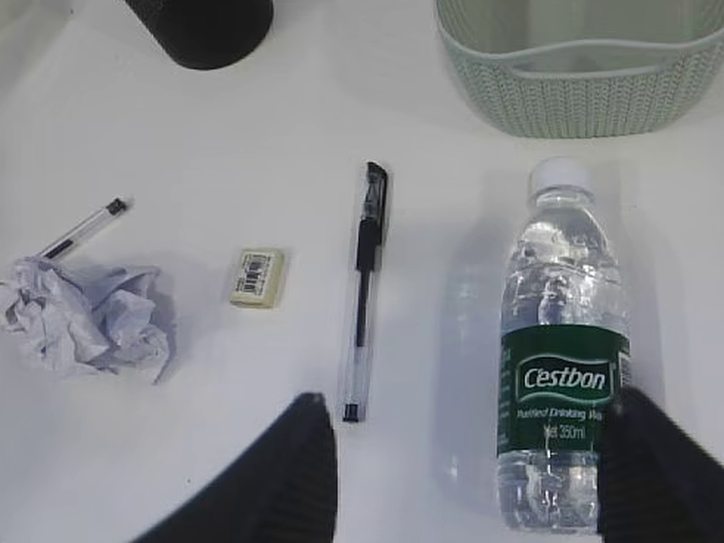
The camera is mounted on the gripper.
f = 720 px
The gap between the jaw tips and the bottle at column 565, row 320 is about 20.1 cm.
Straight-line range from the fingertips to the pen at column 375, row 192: 30.7 cm.
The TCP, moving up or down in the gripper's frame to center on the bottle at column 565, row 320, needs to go 8.3 cm down.
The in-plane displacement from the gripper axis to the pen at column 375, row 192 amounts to 4.5 cm left and 6.4 cm down.
